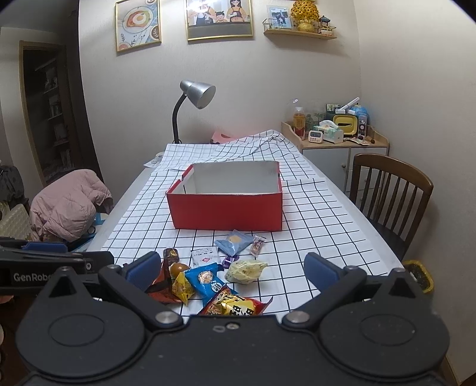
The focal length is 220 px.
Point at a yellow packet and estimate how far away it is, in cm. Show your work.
Position in the image: (182, 288)
Edge pixels: (175, 279), (192, 295)
Apparent span = √((192 - 175)² + (295 - 279)²) = 23 px
True span ≈ 4.2 cm
Depth = focal length × true span / apparent span = 220 × 4.2 / 23 = 40.2 cm
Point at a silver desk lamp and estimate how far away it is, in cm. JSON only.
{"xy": [200, 94], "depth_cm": 94.1}
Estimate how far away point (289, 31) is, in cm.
95.5
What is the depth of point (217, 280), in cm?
38.3
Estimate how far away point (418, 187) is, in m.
0.74
